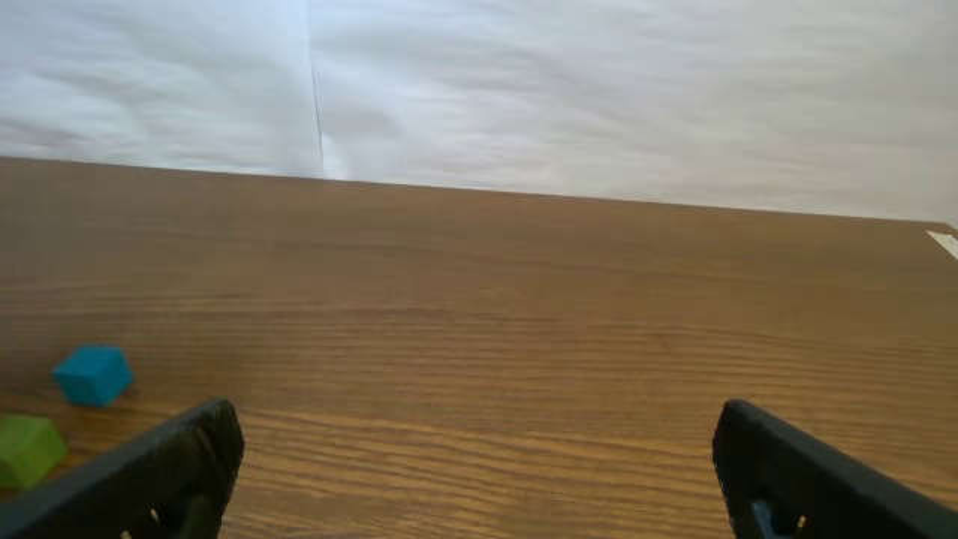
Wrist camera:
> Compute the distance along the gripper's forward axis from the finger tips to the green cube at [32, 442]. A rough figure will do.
11 centimeters from the fingertips.
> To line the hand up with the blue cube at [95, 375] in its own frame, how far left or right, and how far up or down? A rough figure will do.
Go 24 centimeters to the left and 12 centimeters down.
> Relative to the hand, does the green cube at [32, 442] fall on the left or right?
Left, I think.
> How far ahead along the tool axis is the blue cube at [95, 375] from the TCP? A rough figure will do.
16 centimeters.
